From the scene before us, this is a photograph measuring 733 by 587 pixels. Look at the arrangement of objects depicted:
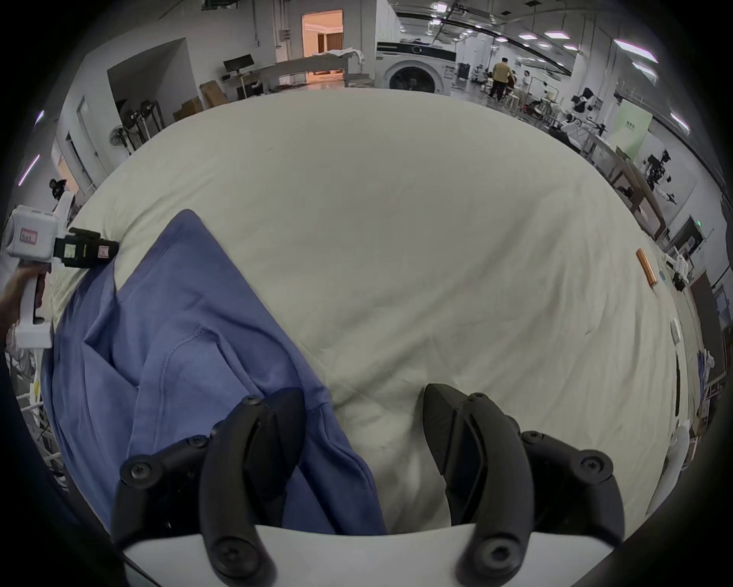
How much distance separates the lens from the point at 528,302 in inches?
4.75

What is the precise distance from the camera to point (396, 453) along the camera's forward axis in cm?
10.4

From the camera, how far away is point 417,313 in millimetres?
117

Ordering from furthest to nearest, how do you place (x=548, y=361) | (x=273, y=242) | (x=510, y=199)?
(x=510, y=199) → (x=273, y=242) → (x=548, y=361)

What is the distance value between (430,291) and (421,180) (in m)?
0.106

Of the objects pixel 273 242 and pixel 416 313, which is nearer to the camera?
pixel 416 313

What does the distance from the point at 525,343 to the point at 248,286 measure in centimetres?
17.8

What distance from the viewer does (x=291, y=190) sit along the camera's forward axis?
6.20 inches

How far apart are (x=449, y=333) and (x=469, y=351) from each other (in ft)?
0.050

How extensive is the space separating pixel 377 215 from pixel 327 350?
0.101m

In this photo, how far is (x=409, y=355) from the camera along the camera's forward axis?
0.359ft

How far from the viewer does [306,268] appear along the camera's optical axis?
131 millimetres

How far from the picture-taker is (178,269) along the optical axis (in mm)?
123

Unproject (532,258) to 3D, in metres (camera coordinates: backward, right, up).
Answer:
(-0.140, 0.132, 0.028)

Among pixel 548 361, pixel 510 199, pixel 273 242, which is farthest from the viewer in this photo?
pixel 510 199

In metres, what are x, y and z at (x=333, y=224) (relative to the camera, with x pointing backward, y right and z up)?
(-0.149, -0.024, 0.049)

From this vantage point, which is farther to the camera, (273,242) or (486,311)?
(273,242)

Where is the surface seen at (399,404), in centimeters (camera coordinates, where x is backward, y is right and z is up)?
(-11.0, 1.8, -6.2)

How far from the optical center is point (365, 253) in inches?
5.38

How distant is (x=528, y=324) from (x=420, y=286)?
7.7 cm

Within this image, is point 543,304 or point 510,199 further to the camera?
point 510,199

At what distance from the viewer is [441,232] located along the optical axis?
14.8cm

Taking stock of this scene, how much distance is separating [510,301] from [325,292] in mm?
117
